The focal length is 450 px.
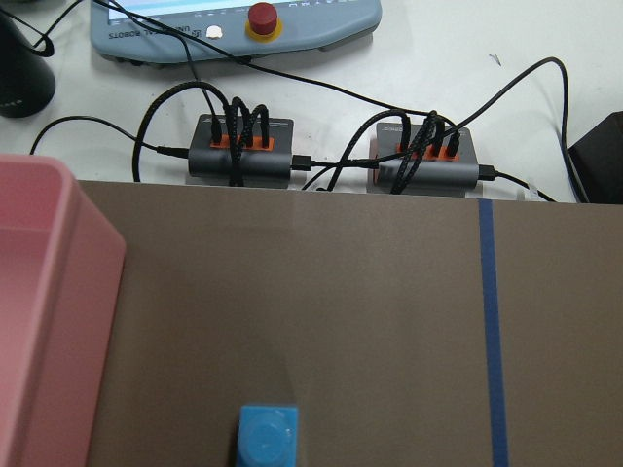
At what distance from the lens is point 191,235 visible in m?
0.311

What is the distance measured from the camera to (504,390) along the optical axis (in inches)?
11.42

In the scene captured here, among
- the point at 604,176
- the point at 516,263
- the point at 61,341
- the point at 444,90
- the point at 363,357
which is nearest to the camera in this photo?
the point at 61,341

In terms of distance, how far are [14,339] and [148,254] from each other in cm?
9.5

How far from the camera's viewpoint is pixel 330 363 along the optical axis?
0.290 metres

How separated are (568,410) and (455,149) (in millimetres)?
232

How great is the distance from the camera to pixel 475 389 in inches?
11.40

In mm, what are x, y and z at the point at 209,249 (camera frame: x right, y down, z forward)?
(-71, 12, 309)

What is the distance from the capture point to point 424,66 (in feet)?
1.618

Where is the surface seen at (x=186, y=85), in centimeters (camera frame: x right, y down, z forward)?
(-9.8, -11.4, 34.8)

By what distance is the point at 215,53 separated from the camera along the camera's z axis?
0.449m

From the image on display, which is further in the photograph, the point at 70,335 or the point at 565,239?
the point at 565,239

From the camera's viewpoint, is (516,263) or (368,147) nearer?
(516,263)

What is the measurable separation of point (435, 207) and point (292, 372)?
6.03 inches

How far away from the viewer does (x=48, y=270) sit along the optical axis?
0.637ft

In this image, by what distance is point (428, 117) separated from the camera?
0.385 metres

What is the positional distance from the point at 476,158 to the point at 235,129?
0.827 ft

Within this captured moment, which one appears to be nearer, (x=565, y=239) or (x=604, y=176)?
(x=565, y=239)

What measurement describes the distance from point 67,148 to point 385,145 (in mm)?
313

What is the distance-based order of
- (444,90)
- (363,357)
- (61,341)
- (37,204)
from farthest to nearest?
1. (444,90)
2. (363,357)
3. (37,204)
4. (61,341)

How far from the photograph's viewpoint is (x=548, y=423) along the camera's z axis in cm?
28.5

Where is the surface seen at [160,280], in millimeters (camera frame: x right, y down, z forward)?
(-102, 33, 301)
